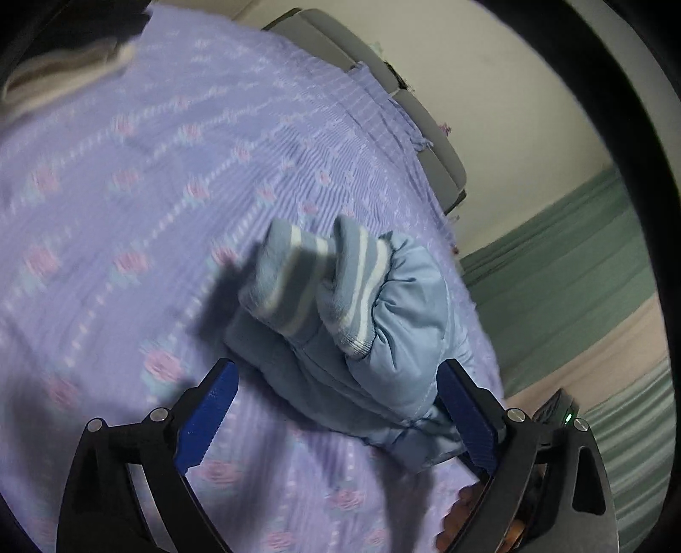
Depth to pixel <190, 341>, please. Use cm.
It's 15 centimetres away.

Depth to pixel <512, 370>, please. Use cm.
It's 133 centimetres away.

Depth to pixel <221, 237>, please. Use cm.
It's 21 centimetres away.

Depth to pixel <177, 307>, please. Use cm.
It's 16 centimetres away.

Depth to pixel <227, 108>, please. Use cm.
It's 28 centimetres away.

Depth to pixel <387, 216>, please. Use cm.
It's 59 centimetres away.

